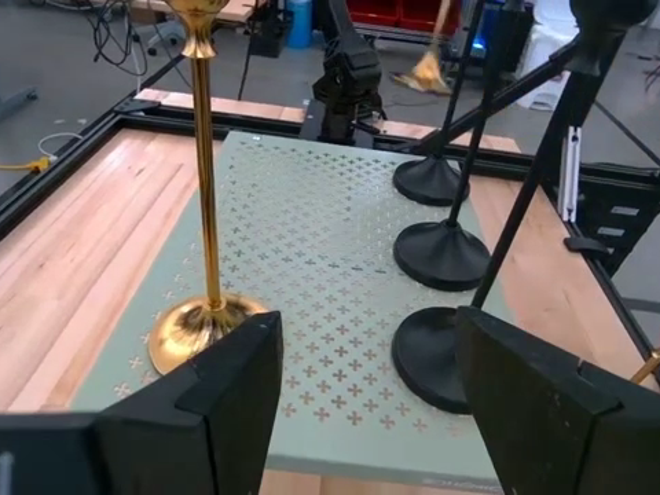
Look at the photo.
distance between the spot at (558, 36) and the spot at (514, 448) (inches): 151.0
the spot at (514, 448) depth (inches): 3.1
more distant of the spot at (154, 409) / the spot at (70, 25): spot at (70, 25)
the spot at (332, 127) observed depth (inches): 28.9
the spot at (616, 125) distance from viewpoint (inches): 131.3
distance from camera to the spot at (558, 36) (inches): 125.4
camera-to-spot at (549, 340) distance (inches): 18.8
